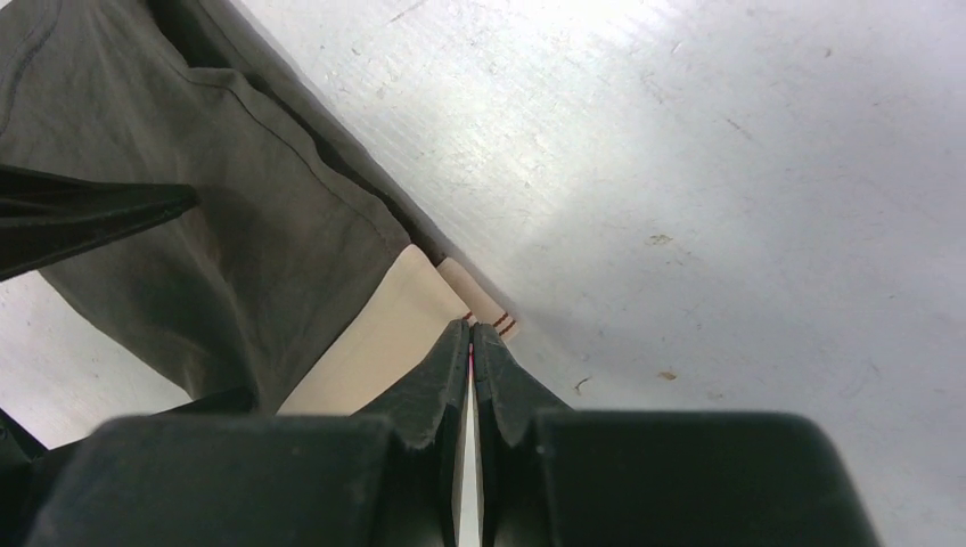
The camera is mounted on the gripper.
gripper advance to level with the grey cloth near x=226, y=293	3.7 cm
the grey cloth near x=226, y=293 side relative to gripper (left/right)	left
